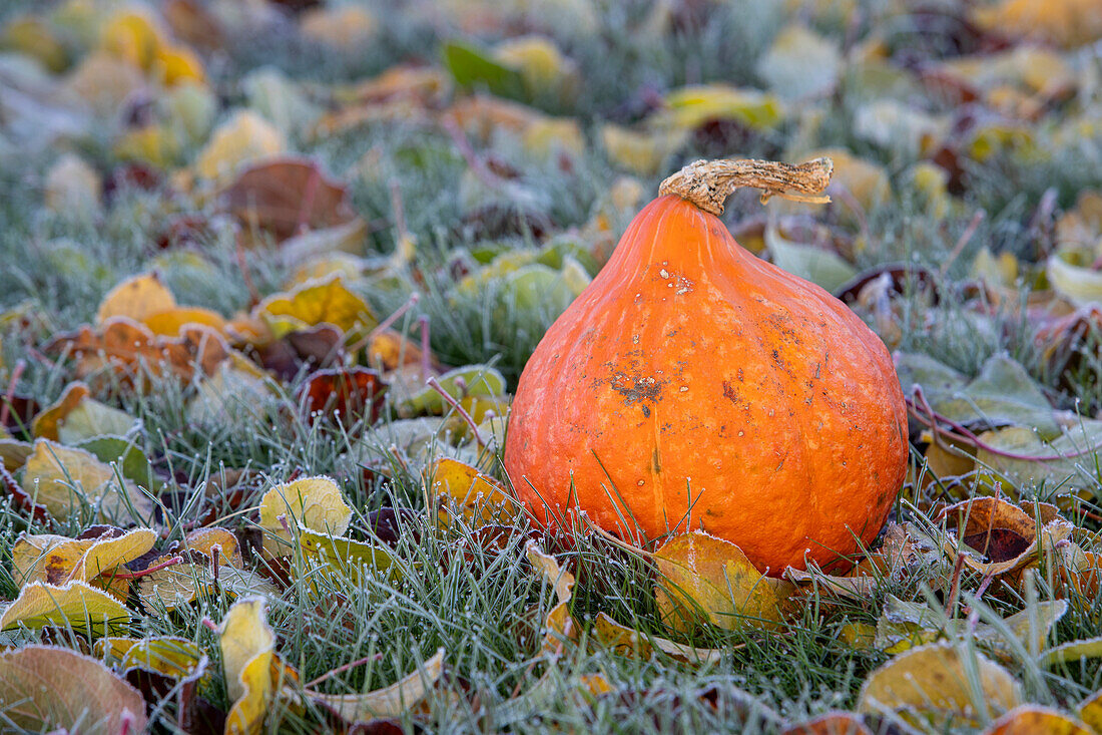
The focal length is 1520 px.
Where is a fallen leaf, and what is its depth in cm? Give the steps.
Location: (139, 352)
Endpoints: (42, 350), (227, 354)
Size in pixels = √((227 − 42)² + (354 − 350)²) = 185 px
Actual size ≈ 9.6 cm
Depth = focal length × actual size ÷ size in pixels = 1520 × 9.6 ÷ 185 = 78.9 cm
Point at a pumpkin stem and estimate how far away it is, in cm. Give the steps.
Location: (752, 175)
Endpoints: (658, 189), (830, 175)
Size in pixels = √((830 − 658)² + (189 − 175)²) = 173 px
Actual size ≈ 6.7 cm
Depth = focal length × actual size ÷ size in pixels = 1520 × 6.7 ÷ 173 = 58.9 cm
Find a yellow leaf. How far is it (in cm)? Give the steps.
Location: (940, 688)
Endpoints: (862, 687), (1021, 689)
Size in pixels = √((1021 − 862)² + (689 − 687)²) = 159 px
Actual size ≈ 5.2 cm
Depth = focal length × actual size ÷ size in pixels = 1520 × 5.2 ÷ 159 = 49.7 cm
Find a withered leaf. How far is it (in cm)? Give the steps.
Location: (287, 198)
Endpoints: (220, 194), (349, 202)
Size in pixels = √((349 − 220)² + (202 − 194)²) = 129 px
Actual size ≈ 8.3 cm
Depth = focal length × actual size ÷ size in pixels = 1520 × 8.3 ÷ 129 = 97.8 cm
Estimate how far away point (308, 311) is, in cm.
81.4
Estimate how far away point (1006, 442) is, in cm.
65.6
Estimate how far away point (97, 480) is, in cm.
66.8
